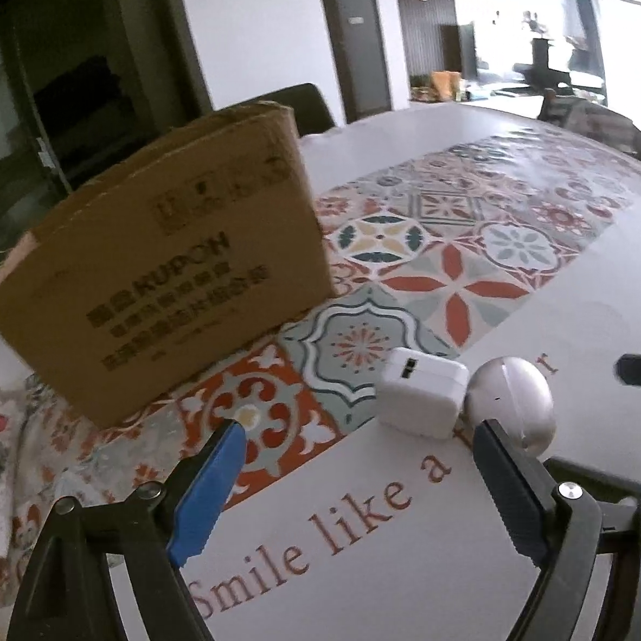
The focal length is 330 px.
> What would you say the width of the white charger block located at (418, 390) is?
4.2 cm
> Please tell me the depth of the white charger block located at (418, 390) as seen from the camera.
I'd estimate 15.3 cm.
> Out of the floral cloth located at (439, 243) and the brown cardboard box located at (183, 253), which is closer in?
The brown cardboard box, by the look of it.
